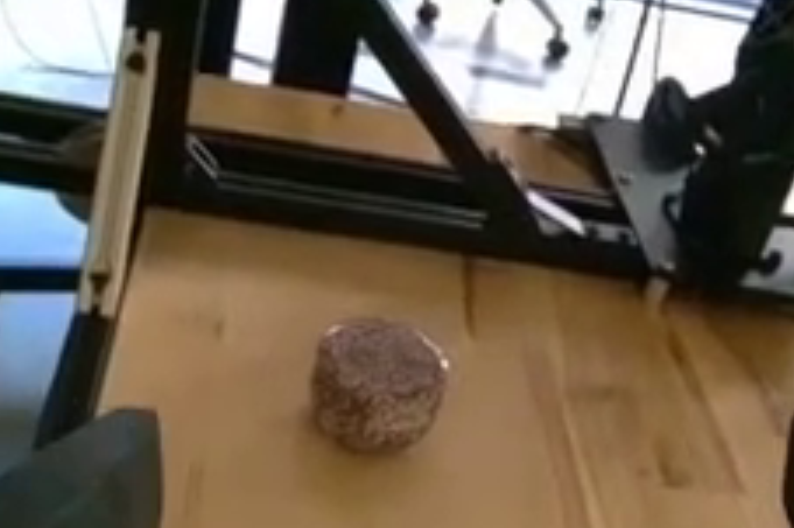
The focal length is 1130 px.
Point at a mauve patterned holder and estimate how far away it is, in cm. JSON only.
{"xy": [379, 361], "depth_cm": 52.0}
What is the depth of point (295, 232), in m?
0.67
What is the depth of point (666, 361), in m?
0.64
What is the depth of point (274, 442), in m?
0.52
